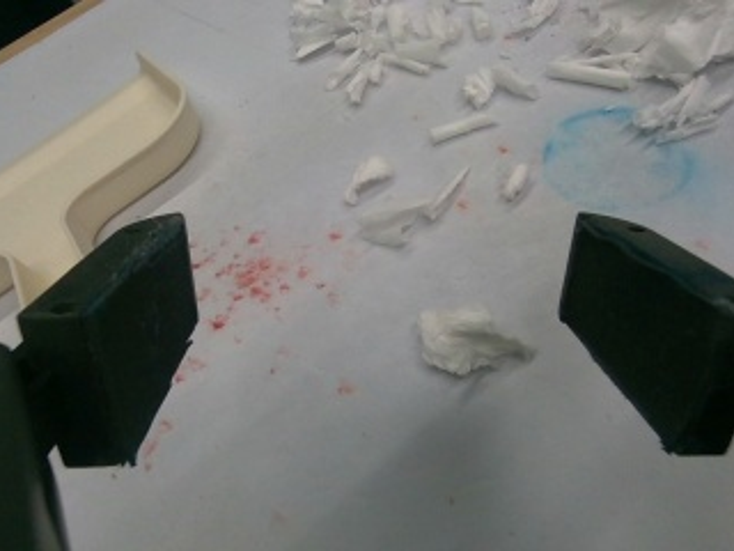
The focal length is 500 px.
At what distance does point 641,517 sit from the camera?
0.109 metres

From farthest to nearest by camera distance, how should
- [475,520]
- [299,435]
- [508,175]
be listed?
[508,175], [299,435], [475,520]

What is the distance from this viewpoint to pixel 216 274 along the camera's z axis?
0.180 meters

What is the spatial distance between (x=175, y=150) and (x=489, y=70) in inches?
5.40

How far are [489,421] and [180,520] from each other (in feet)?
0.284

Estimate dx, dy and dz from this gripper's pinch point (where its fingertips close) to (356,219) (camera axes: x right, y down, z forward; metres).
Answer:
(-0.006, -0.016, 0.072)

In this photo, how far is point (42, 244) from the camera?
0.212 meters

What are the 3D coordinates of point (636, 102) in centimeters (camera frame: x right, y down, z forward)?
(9.7, -6.2, 18.1)

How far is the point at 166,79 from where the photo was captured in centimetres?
23.9

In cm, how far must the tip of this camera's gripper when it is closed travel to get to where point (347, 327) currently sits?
5.1

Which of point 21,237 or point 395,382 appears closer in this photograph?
point 395,382

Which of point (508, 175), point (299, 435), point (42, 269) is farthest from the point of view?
point (42, 269)

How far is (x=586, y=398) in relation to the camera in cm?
12.6

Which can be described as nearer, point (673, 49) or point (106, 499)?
point (106, 499)

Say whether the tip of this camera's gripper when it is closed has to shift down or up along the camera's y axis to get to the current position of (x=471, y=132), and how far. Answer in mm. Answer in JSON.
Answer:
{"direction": "up", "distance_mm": 50}

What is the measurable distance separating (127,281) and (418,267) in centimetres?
9.9

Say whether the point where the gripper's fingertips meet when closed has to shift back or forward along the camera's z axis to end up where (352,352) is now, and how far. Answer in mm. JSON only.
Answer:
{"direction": "forward", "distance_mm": 41}

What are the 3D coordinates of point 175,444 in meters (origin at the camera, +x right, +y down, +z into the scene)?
(-0.057, 0.050, 0.145)

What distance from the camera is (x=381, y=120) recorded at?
0.208 meters

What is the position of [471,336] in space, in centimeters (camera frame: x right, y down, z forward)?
(3.0, 1.7, 14.3)

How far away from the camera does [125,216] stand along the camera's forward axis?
21.0 cm

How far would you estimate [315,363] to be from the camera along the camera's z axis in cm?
14.9

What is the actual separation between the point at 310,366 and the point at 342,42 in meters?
0.173

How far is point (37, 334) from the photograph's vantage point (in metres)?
0.068

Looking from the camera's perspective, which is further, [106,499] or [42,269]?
[42,269]

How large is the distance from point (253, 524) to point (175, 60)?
260 millimetres

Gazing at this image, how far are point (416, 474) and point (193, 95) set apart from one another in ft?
0.724
